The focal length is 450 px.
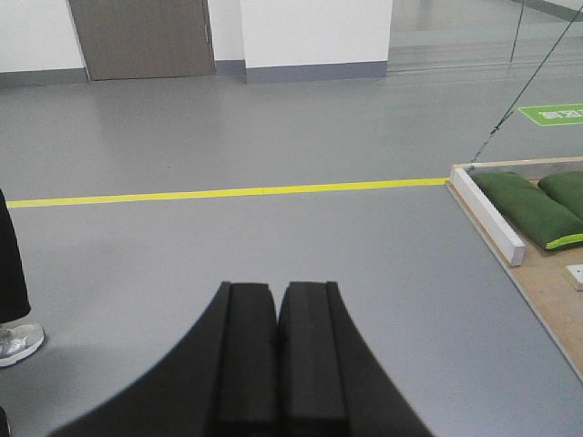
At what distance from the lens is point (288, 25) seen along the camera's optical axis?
9.431 ft

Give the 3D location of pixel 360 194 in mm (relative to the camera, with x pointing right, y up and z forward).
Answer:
(320, 17, 1811)

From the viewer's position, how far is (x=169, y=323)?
128.6 cm

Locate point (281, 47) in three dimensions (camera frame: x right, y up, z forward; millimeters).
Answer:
(9, 982, 2940)

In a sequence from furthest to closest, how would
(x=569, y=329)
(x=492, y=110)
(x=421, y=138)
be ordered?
1. (x=492, y=110)
2. (x=421, y=138)
3. (x=569, y=329)

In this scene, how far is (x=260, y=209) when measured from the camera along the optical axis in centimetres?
175.8

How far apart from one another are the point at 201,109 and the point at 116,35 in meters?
0.998

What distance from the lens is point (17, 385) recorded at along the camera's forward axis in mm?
1142

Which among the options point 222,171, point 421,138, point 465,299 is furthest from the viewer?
point 421,138

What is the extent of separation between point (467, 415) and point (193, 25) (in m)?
2.853

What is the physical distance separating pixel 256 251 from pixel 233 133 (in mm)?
1008

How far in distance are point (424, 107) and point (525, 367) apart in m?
1.714

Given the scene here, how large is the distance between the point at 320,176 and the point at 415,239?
0.559 metres

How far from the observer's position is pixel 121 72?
3266 millimetres

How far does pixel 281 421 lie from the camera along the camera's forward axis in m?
0.087

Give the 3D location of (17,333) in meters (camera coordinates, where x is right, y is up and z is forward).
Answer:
(-0.703, -0.362, 1.218)

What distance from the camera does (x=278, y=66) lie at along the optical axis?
9.856 ft

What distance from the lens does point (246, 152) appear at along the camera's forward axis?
2194 millimetres

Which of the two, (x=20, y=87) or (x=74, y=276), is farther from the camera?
(x=20, y=87)

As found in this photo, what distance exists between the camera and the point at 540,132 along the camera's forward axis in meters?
2.236

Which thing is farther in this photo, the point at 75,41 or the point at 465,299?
the point at 75,41

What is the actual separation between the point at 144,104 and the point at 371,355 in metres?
2.922

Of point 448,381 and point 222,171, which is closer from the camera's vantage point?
point 448,381
